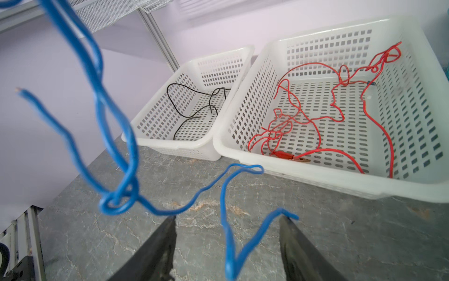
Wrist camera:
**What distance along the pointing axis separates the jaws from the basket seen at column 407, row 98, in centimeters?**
15

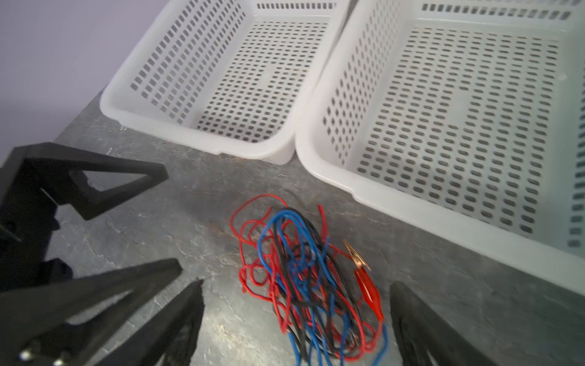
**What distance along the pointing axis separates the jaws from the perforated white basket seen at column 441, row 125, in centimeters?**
18

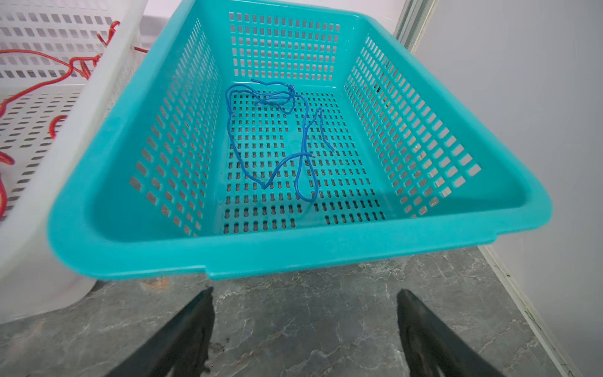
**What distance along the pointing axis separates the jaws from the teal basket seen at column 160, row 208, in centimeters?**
5

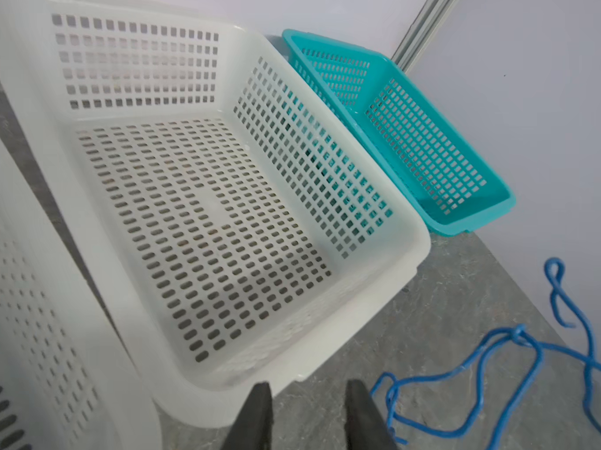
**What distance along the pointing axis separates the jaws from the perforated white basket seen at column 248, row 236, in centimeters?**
22

